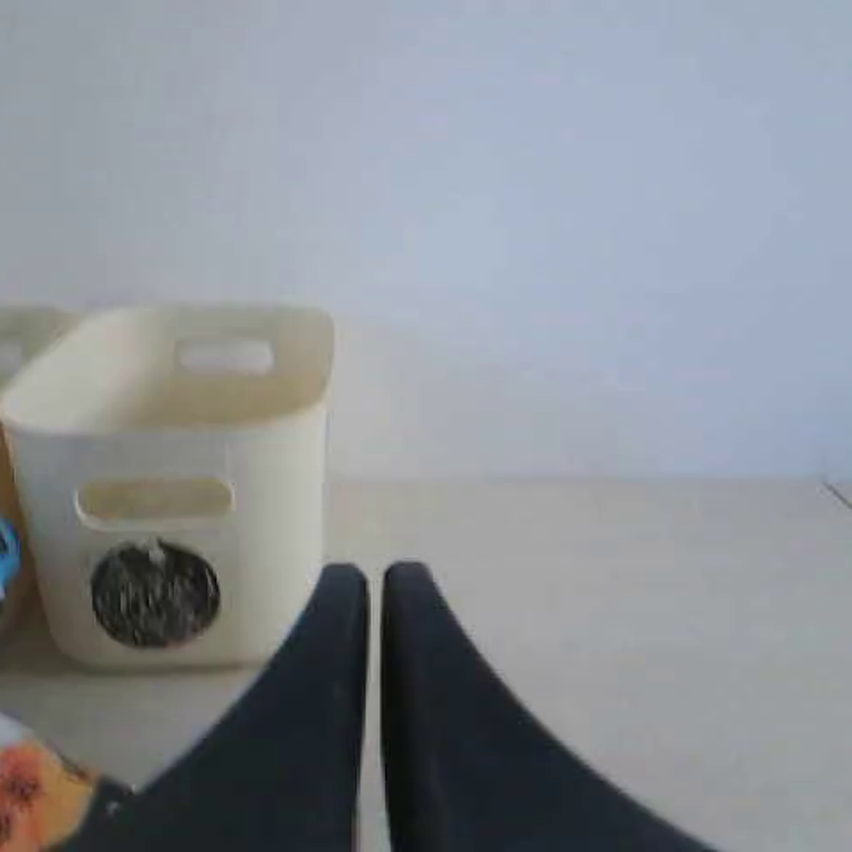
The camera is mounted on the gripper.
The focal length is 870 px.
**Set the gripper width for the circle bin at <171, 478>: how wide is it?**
My estimate is 15.9 cm.

